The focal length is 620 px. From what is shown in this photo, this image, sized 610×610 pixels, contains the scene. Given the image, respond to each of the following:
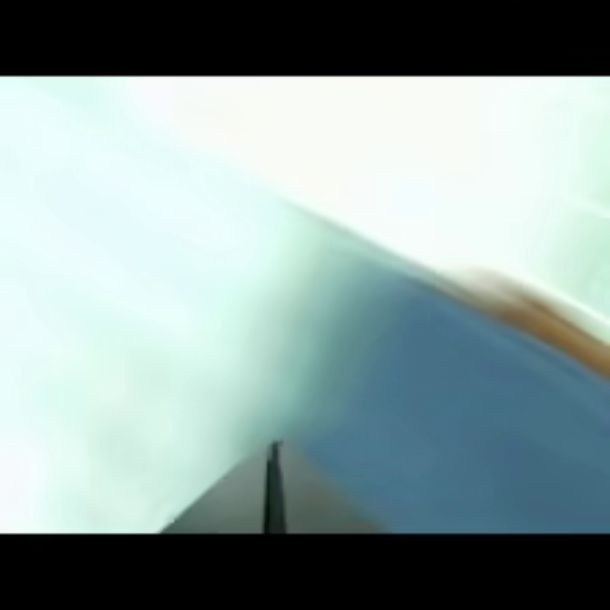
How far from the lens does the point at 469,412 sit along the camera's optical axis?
0.40 m

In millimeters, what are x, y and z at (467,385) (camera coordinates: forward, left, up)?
(397, -129, -30)

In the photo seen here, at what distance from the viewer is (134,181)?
489mm

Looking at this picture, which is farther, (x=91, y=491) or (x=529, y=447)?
(x=91, y=491)

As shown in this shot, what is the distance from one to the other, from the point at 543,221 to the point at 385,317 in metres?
0.11

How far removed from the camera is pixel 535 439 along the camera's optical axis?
1.252 ft

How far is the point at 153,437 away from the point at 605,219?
1.157ft

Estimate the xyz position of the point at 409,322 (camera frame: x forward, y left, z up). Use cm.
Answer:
(41.4, -9.6, 1.1)

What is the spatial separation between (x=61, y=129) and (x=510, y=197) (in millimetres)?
351

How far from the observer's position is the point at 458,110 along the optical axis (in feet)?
1.33

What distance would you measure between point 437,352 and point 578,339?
82 mm

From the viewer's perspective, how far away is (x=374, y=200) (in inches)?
16.77

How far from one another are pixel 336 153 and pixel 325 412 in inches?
7.15

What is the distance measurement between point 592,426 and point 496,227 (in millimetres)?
133

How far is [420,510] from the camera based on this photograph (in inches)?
15.99

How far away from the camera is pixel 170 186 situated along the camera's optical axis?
1.564 feet

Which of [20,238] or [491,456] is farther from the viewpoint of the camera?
[20,238]

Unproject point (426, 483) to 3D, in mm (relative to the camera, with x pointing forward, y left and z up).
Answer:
(406, -105, -94)

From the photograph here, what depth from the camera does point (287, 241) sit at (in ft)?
1.47

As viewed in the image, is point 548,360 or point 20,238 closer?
point 548,360

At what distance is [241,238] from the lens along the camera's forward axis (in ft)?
1.51
